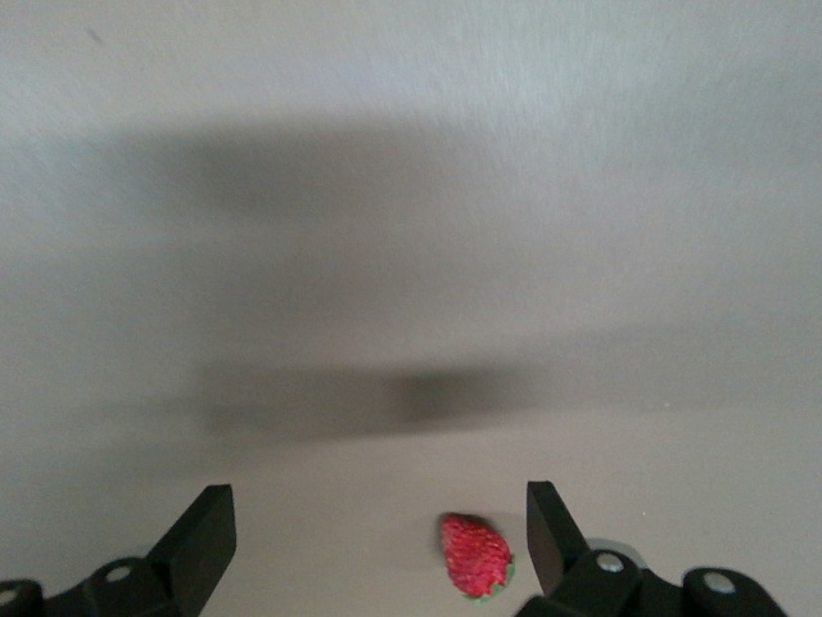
Distance from the claw tips to the strawberry is estimated at 8.8 centimeters.
